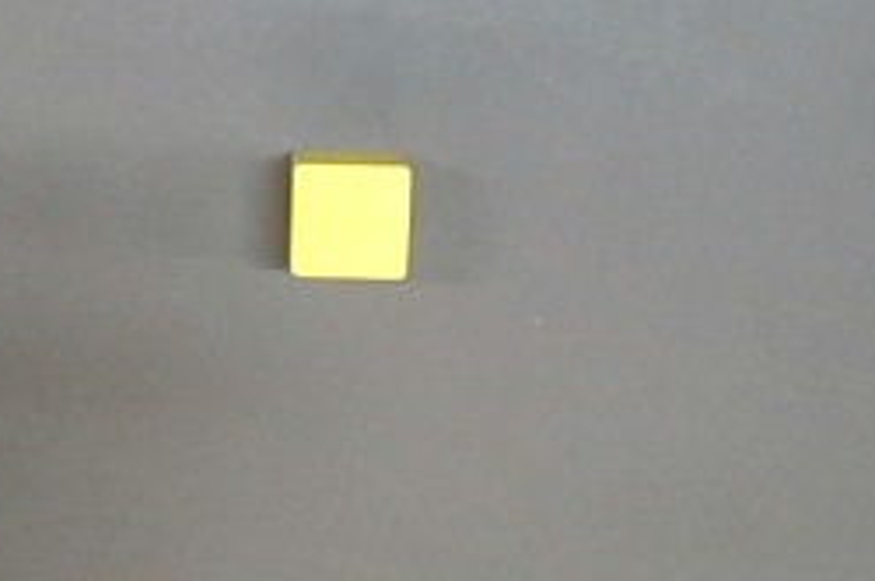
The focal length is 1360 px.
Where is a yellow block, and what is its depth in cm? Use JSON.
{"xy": [348, 197], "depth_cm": 58.1}
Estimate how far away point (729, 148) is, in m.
0.624
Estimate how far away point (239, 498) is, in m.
0.641
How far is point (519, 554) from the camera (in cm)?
65.0
